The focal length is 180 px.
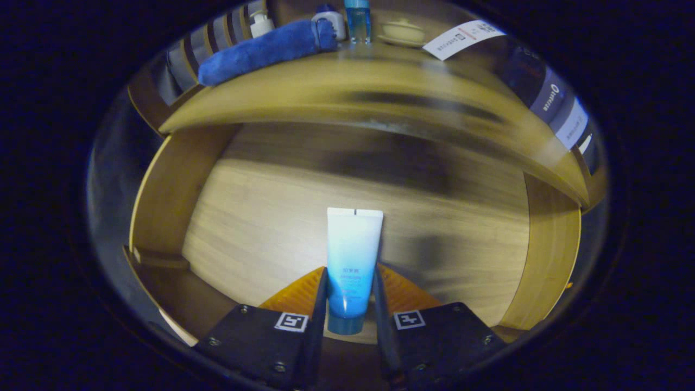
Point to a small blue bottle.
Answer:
(358, 20)

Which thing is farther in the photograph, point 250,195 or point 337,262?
point 250,195

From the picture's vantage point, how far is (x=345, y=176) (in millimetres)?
191

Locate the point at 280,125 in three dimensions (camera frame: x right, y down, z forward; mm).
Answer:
(-106, -132, 227)

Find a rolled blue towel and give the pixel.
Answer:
(266, 50)

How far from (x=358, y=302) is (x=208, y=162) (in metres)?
0.290

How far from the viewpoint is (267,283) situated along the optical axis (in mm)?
162

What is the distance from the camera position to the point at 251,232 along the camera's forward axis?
181mm

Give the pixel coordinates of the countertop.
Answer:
(336, 87)

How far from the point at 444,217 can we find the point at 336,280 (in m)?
0.128

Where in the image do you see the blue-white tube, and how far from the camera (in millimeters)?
(352, 260), 127 millimeters

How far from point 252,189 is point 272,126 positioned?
11.9 centimetres

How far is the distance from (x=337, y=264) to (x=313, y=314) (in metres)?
0.056

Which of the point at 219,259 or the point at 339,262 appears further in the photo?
the point at 219,259

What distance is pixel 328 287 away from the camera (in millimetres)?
127

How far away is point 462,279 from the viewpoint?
0.477 feet

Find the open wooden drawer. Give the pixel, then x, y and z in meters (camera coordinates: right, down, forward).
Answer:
(260,217), at (-0.105, 0.020, 0.186)

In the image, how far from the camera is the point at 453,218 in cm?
16.7

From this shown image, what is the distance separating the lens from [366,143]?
0.664ft

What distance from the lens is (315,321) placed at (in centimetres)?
6.8

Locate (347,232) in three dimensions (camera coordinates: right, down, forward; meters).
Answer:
(-0.003, 0.025, 0.128)

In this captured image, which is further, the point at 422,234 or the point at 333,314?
the point at 422,234
